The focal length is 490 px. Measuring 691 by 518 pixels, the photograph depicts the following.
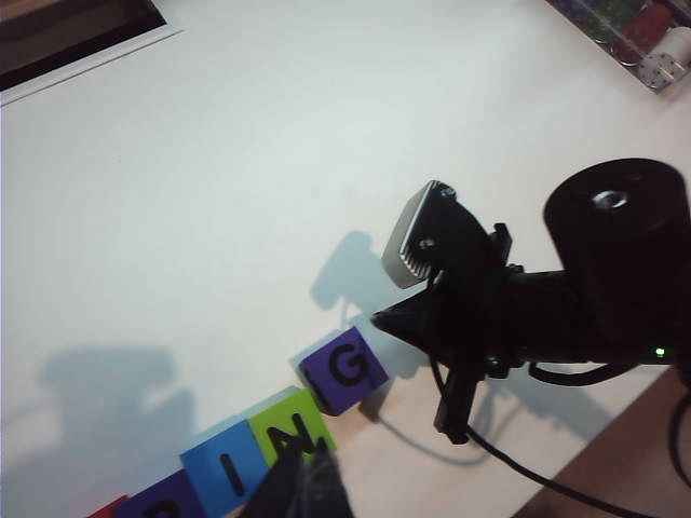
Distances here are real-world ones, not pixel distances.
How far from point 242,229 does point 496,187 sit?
0.260 meters

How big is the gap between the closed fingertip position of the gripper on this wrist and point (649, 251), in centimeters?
18.1

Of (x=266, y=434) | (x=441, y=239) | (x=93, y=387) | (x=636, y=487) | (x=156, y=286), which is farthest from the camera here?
(x=636, y=487)

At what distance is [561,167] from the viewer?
0.529 metres

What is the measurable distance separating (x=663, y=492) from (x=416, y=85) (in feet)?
4.072

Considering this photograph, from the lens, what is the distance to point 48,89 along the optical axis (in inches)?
18.00

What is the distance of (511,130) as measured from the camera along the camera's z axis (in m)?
0.532

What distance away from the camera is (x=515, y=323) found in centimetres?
29.4

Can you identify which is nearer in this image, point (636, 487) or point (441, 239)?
point (441, 239)

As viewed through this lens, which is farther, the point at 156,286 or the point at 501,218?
the point at 501,218

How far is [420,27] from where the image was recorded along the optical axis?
1.806 ft

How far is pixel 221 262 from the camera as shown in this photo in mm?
439

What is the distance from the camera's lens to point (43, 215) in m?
0.424

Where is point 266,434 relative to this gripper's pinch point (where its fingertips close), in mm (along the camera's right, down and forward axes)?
(-55, 89, 262)

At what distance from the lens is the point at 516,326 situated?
0.964ft

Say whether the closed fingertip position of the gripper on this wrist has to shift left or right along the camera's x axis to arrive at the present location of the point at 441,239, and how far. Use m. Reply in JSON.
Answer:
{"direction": "right", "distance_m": 0.058}

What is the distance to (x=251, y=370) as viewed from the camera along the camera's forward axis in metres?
0.416

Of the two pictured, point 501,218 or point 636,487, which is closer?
point 501,218

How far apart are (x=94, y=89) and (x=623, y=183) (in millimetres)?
457

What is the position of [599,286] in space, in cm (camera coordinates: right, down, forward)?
(11.6, 1.2, 23.3)

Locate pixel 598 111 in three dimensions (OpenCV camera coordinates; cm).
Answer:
(27.7, -16.9, 56.0)

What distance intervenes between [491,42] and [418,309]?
37.2 cm

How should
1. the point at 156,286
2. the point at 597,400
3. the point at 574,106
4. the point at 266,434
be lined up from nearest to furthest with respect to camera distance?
the point at 266,434 < the point at 156,286 < the point at 597,400 < the point at 574,106

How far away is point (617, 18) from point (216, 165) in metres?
0.476

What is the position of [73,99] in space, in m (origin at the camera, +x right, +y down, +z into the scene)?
(-0.261, -0.149, 0.458)

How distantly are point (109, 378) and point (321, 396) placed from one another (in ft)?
0.565

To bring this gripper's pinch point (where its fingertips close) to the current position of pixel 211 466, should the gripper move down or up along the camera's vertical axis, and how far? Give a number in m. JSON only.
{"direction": "down", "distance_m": 0.107}
